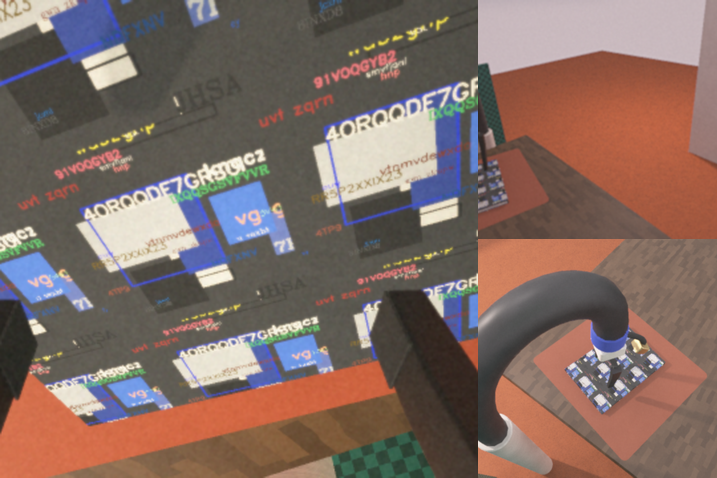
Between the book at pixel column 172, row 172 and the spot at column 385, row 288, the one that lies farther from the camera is the spot at column 385, row 288.
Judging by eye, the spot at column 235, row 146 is 0.105 m from the camera.
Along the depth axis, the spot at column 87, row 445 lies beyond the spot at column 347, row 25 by 0.118 m.
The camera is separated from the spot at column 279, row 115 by 0.101 m.
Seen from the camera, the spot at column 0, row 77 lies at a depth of 0.090 m.
